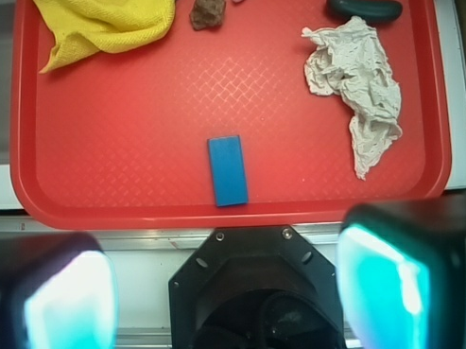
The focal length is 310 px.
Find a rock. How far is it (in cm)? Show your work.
Pixel: (208, 10)
Opposite edges: (191, 10), (224, 12)
Size in pixels = √((224 − 191)² + (12 − 10)²) = 33 px
True size ≈ 3.2 cm
Distance = focal length × true size ÷ size in pixels = 310 × 3.2 ÷ 33 = 30.1 cm
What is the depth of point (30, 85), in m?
0.28
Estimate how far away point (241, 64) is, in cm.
29.0
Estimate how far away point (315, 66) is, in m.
0.28
